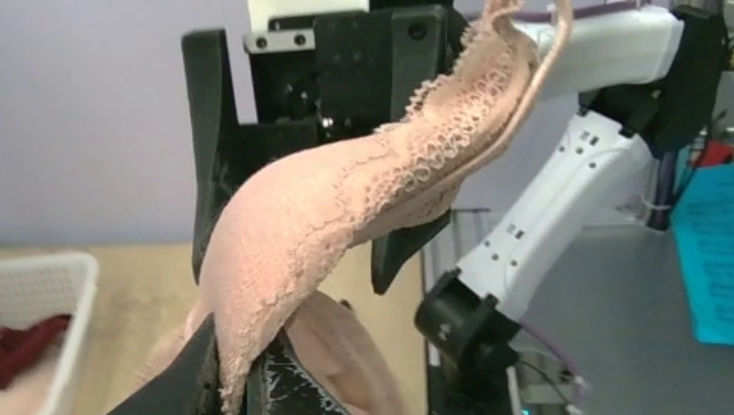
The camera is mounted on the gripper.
Could you work out the distance between the spot at column 603, row 197 and the spot at column 595, row 301? Give it in millimeters. Looks like 237 mm.
Is the distance from the camera to the spot at column 322, row 414 greater than the distance to the spot at column 60, row 67? Nope.
Say how far the spot at column 641, row 388 is from the spot at column 60, row 67. Give it in millimeters. Roughly 774 mm in a straight line.
the spot at column 228, row 107 further than 160 mm from cam Yep.
